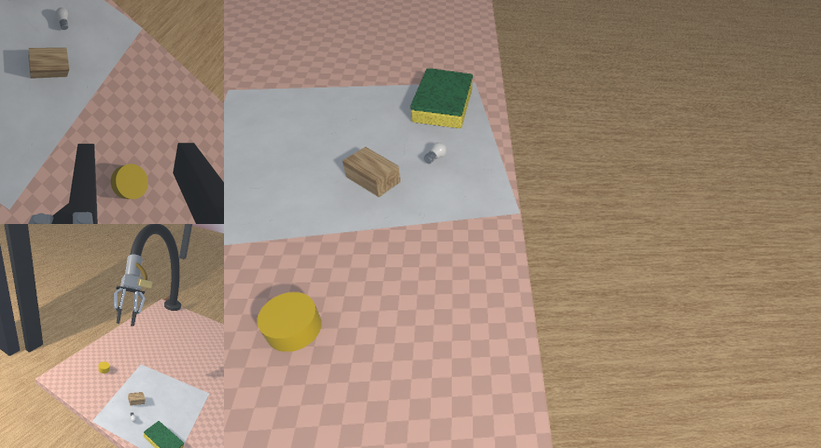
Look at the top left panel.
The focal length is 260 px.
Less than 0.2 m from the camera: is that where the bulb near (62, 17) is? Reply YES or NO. NO
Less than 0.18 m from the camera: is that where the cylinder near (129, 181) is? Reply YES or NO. NO
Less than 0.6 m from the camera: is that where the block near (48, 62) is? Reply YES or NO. YES
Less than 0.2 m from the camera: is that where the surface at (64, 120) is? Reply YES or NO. NO
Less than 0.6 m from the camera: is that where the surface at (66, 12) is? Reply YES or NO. YES
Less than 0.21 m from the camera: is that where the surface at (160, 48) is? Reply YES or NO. NO
